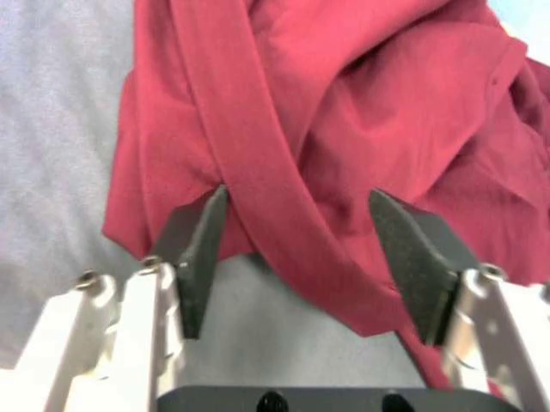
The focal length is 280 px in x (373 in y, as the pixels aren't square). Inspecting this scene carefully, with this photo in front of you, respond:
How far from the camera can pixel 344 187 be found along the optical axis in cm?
15.0

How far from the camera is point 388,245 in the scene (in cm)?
12.1

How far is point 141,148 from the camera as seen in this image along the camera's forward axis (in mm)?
125

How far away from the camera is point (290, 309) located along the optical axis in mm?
164

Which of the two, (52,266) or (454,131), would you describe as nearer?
(52,266)

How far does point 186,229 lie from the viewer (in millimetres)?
100

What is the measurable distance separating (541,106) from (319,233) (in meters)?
0.325

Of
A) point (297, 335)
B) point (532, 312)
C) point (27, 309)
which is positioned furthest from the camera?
point (297, 335)

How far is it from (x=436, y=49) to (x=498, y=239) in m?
0.108

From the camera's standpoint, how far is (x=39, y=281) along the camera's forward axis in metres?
0.118

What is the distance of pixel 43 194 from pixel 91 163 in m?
0.021

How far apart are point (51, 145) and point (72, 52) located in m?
0.038

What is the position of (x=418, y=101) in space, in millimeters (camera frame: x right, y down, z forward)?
(89, -48, 165)

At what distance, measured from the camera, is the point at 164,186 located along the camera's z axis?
127mm

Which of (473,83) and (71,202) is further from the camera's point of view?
(473,83)

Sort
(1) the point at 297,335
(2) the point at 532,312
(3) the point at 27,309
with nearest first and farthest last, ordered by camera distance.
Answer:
(2) the point at 532,312, (3) the point at 27,309, (1) the point at 297,335

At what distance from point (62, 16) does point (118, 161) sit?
0.206 ft

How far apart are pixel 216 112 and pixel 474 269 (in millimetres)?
107

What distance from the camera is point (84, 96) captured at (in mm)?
136

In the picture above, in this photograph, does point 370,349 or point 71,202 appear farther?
point 370,349

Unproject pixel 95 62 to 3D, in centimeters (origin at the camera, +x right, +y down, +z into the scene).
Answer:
(-8.9, -5.6, 14.0)

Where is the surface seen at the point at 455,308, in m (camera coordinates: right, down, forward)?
(0.058, 0.024, 0.087)

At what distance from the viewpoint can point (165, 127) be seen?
0.128 metres
